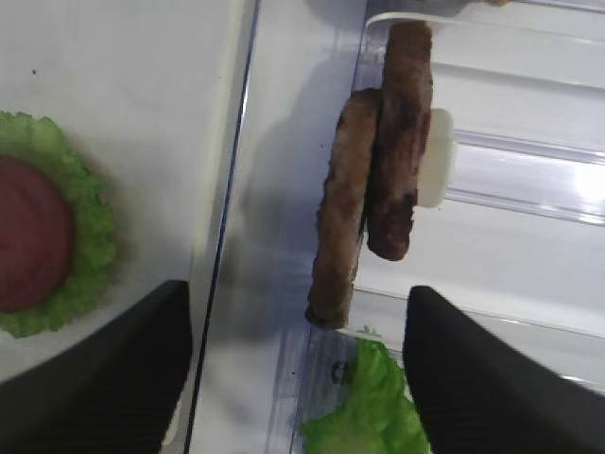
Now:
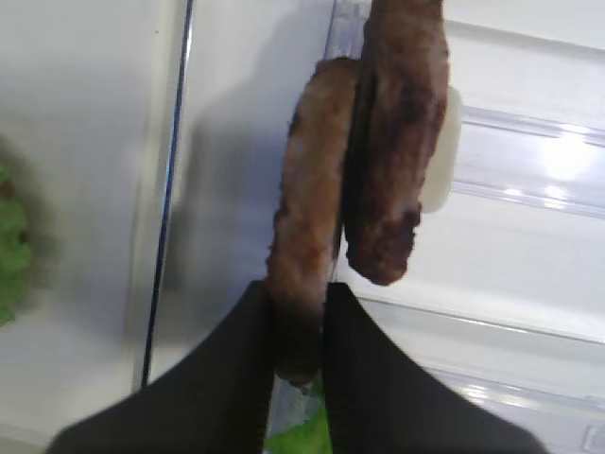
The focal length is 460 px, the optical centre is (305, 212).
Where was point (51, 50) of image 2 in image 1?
[137, 93]
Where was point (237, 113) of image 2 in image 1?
[281, 140]
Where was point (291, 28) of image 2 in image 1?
[325, 72]
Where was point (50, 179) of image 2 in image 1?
[130, 194]
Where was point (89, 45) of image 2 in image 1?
[167, 89]
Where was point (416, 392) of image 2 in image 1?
on the gripper
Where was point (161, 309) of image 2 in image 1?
[213, 305]
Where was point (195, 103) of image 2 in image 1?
[247, 132]
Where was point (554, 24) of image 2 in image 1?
[539, 64]
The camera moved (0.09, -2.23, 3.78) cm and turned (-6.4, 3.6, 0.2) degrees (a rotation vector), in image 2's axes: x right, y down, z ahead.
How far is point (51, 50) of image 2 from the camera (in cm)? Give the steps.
Same point in image 1: (137, 93)
Lens distortion: small
With the camera's turn undone = (137, 93) rotated by (6.4, -3.6, -0.2) degrees = (96, 33)
Parallax in x = 96 - 51 = 45 px
Pixels from centre = 96 - 305 = -209 px
Depth = (focal length * move right - pixels from centre * move ahead) / parallax = (460 * 0.09 - (-209) * 3.78) / 45 = (41.4 - (-790.02)) / 45 = 831.42 / 45 = 18.5 cm
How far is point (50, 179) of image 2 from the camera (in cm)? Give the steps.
Same point in image 1: (130, 194)
Lens distortion: small
With the camera's turn undone = (130, 194) rotated by (6.4, -3.6, -0.2) degrees = (94, 142)
Parallax in x = 94 - 50 = 44 px
Pixels from centre = 94 - 305 = -211 px
Depth = (focal length * move right - pixels from centre * move ahead) / parallax = (460 * 0.09 - (-211) * 3.78) / 44 = (41.4 - (-797.58)) / 44 = 838.98 / 44 = 19.1 cm
